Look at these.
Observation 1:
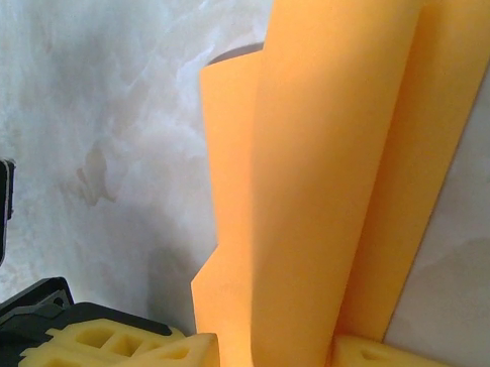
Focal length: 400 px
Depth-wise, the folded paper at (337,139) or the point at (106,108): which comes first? the folded paper at (337,139)
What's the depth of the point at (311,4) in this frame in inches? roughly 2.7 inches
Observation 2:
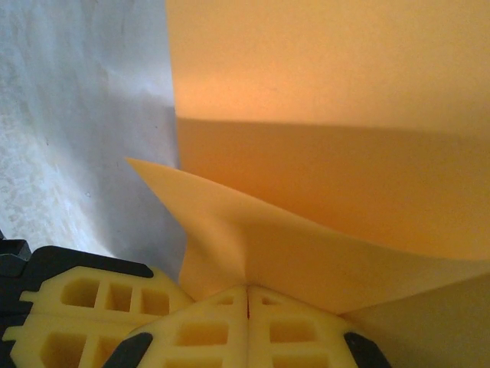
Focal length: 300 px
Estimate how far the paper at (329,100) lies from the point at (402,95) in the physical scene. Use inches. roughly 0.5 inches
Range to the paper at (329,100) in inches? roughly 2.4 inches
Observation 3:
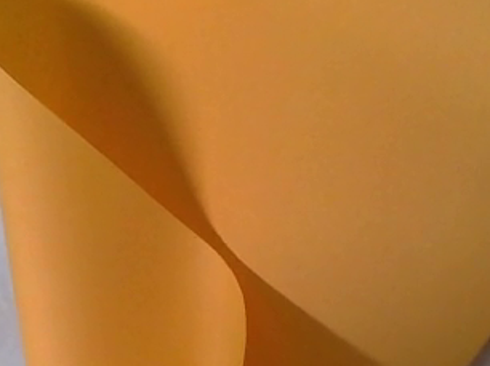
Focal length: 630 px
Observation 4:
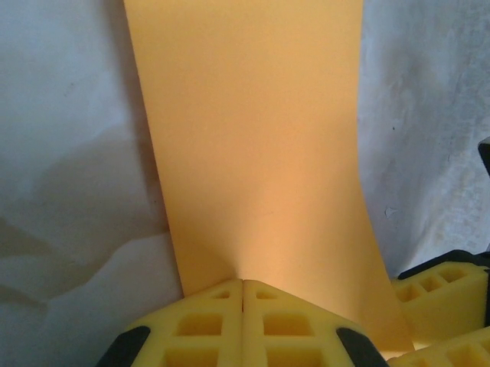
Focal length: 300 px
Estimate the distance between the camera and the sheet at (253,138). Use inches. roughly 3.5 inches
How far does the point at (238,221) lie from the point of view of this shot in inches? roughly 3.5 inches
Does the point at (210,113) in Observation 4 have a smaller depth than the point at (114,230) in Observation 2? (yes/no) yes
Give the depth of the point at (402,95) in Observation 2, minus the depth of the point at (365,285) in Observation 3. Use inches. -1.3 inches
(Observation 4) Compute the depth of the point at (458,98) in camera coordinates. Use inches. roughly 9.3 inches
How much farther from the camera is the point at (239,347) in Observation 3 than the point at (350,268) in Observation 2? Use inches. 1.1 inches
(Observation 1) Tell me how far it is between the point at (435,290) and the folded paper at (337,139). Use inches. roughly 1.3 inches
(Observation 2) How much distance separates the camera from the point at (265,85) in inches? roughly 2.8 inches
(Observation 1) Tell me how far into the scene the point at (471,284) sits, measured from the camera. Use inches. roughly 2.6 inches
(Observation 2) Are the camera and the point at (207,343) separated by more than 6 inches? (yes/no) no
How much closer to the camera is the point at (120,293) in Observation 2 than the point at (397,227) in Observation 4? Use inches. 3.2 inches
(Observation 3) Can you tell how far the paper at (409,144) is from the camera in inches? roughly 3.3 inches
